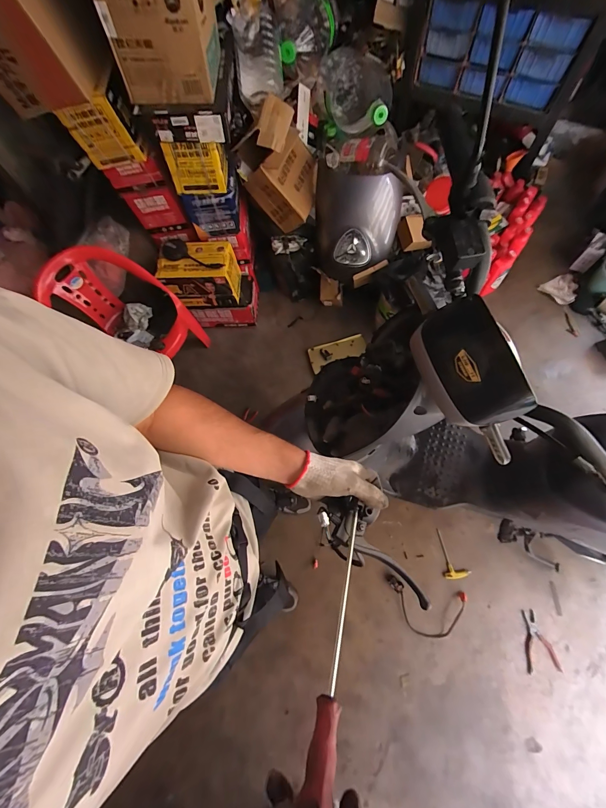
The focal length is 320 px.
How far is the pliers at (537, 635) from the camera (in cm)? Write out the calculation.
Edges: (524, 610), (531, 675)
Real span across the view ≈ 24.2 cm
Apparent span = √((531 - 524)² + (675 - 610)²) = 65 px
Depth = focal length · real span / apparent span = 320 · 24.2 / 65 = 119.1 cm
